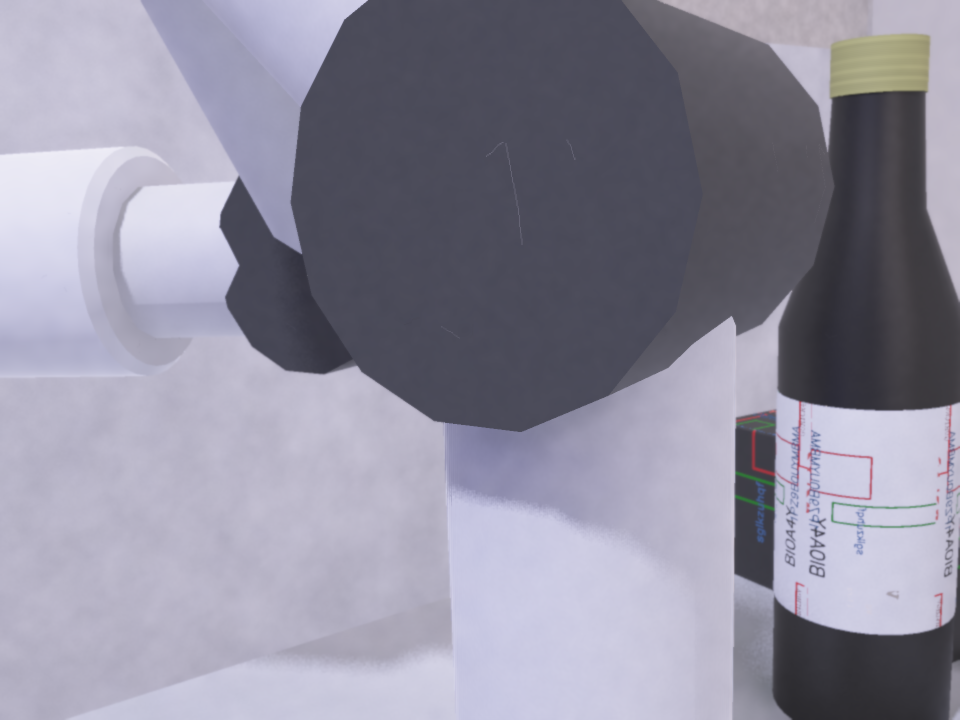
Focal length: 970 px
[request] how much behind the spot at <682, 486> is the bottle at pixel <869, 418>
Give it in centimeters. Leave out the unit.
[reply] 17.0
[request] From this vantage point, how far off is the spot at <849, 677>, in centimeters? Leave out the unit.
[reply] 32.4
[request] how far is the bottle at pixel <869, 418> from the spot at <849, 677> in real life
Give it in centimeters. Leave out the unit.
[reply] 8.9
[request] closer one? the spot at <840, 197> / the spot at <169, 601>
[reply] spot at <840, 197>
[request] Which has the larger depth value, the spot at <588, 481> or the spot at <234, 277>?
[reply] spot at <234, 277>
